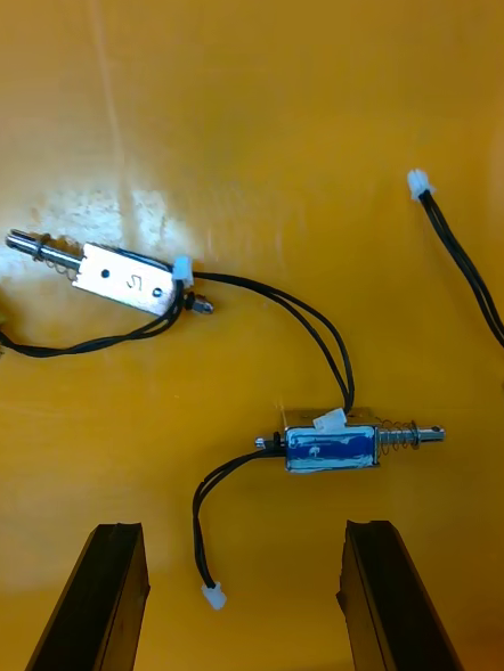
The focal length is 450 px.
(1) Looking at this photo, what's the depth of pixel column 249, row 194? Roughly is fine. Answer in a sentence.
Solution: It's roughly 14 cm from the lens.
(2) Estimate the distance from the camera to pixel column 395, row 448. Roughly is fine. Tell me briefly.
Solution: Maybe 16 cm.
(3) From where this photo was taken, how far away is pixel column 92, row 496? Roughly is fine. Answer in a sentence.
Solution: I'd estimate 15 cm.
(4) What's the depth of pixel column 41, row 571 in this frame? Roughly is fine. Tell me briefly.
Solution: Depth: 16 cm.
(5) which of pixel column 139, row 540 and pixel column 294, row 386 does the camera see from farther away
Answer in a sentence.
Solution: I think pixel column 294, row 386.
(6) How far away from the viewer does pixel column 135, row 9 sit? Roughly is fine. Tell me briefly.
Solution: About 13 cm from the camera.
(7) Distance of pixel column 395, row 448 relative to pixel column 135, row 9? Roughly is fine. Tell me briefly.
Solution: Just about 16 cm.
